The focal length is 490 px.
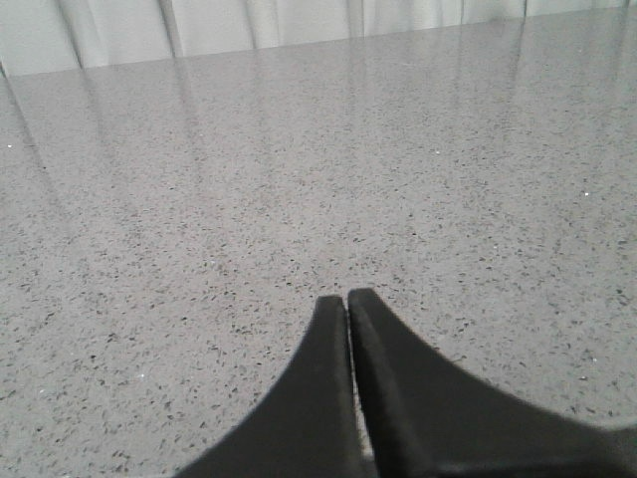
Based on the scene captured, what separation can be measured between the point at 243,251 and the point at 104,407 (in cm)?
10.6

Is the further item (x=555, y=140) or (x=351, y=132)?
(x=351, y=132)

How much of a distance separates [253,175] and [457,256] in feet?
0.528

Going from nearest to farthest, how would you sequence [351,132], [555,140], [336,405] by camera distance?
[336,405] → [555,140] → [351,132]

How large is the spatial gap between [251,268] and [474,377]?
0.193 metres

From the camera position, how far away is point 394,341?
8.8 centimetres

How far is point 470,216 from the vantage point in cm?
28.1

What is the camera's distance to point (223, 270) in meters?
0.261

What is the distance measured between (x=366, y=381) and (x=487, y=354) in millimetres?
125

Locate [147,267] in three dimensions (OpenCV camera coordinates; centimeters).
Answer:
(-8.6, 2.7, 26.9)

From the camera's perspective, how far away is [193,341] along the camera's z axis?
21.9 cm

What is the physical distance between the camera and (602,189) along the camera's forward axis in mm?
292

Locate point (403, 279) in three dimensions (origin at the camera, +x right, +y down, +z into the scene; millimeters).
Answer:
(48, 30, 240)

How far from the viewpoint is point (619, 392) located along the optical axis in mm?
177

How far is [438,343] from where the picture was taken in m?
0.205

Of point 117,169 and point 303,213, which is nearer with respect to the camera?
point 303,213

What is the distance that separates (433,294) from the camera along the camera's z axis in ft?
0.752

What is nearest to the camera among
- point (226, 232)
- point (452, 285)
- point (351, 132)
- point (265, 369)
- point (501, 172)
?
point (265, 369)

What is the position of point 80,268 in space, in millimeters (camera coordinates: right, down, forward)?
(-125, 29, 275)

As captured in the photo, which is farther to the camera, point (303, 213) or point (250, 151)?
point (250, 151)

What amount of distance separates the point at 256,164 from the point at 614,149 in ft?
0.808

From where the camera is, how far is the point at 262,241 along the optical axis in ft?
0.917

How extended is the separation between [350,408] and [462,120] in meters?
0.370
